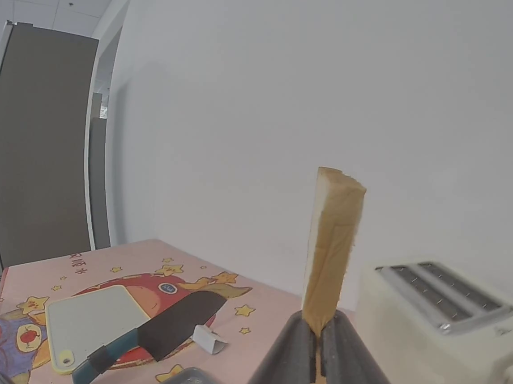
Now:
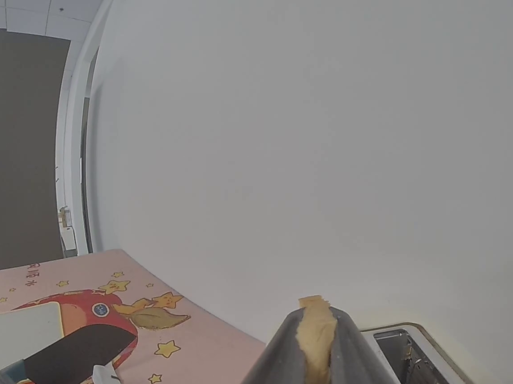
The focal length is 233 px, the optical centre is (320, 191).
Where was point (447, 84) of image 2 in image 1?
[453, 130]
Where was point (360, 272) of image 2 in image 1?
[397, 240]
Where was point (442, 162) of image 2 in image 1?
[447, 175]
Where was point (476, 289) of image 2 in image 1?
[466, 247]
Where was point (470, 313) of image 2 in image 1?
[463, 262]
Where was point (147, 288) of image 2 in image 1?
[201, 269]
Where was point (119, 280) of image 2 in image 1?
[172, 264]
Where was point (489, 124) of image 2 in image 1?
[474, 155]
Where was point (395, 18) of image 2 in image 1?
[424, 83]
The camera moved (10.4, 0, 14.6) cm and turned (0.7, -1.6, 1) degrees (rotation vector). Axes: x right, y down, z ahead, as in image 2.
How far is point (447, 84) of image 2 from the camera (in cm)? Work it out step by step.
In image 1: (453, 130)
Lens distortion: too large to triangulate
Estimated depth ~ 18.9 cm
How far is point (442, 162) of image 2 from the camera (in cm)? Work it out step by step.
In image 1: (447, 175)
Lens distortion: too large to triangulate
Estimated depth ~ 19.6 cm
